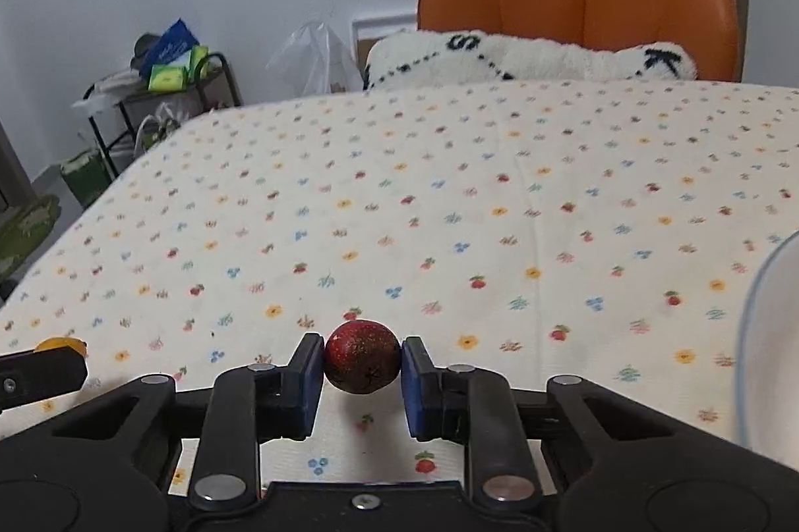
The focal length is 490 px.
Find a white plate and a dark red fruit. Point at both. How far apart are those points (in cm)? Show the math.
White plate: at (770, 327), depth ≈ 12.3 cm
Dark red fruit: at (364, 357), depth ≈ 13.2 cm
Offset across the image ≈ 13.9 cm
Depth offset = 13.2 − 12.3 = 0.9 cm
Straight-line distance = √(offset across the image² + depth offset²) = √(13.9² + 0.9²) = 13.9 cm
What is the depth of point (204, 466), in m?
0.06
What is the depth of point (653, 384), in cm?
15.4
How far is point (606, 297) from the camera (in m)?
0.19
